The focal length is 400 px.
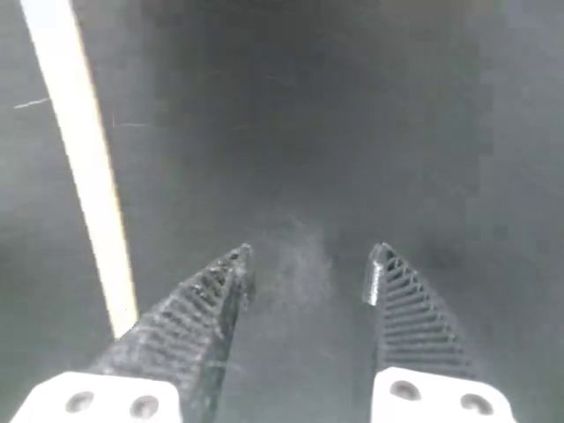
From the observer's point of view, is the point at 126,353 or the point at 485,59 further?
the point at 485,59

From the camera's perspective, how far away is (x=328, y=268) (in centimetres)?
18.5

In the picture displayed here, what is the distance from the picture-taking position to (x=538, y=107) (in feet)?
0.607

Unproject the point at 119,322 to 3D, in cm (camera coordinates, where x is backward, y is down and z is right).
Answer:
(-18.5, 5.4, -7.2)

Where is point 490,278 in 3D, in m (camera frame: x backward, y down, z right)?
(-0.186, 0.033, 0.099)

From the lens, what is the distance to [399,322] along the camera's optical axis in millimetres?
98

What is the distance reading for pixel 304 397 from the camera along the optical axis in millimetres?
186

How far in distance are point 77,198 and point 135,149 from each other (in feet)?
0.114

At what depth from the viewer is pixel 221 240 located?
18.5 cm

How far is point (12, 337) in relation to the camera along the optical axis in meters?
0.186

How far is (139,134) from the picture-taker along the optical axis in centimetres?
18.4

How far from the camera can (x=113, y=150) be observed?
0.184m

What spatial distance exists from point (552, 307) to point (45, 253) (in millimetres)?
236

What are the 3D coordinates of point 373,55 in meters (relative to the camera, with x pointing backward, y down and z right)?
(-0.184, -0.069, 0.044)

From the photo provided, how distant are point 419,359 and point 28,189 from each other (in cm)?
17.9

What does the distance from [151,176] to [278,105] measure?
0.067m

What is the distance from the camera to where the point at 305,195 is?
0.606 feet

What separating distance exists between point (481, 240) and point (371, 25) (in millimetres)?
111

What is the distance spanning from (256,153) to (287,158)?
0.014 meters
